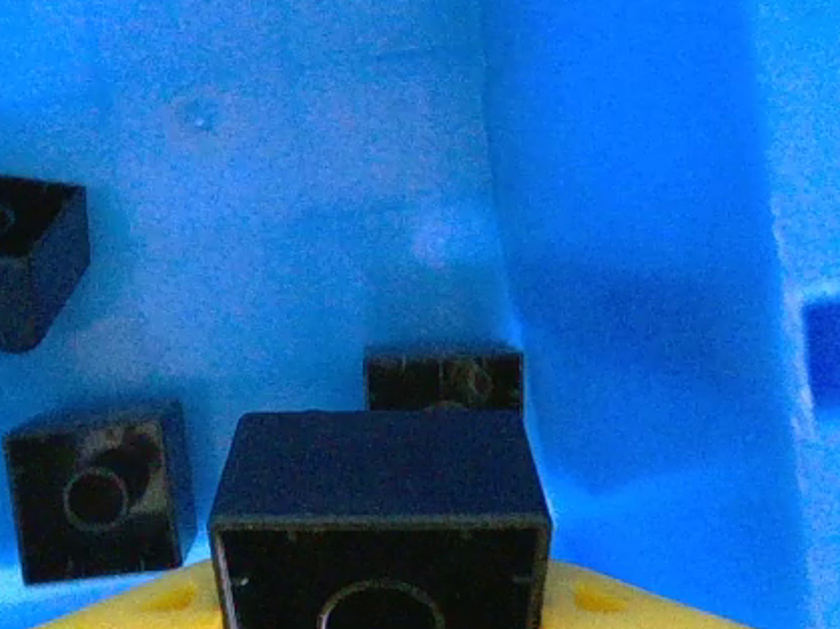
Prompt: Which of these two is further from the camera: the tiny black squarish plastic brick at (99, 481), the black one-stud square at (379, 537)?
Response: The tiny black squarish plastic brick.

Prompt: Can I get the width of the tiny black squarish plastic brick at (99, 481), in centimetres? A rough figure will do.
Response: Approximately 4 cm.

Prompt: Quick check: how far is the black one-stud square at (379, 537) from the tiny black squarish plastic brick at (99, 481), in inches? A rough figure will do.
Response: Approximately 4 in.

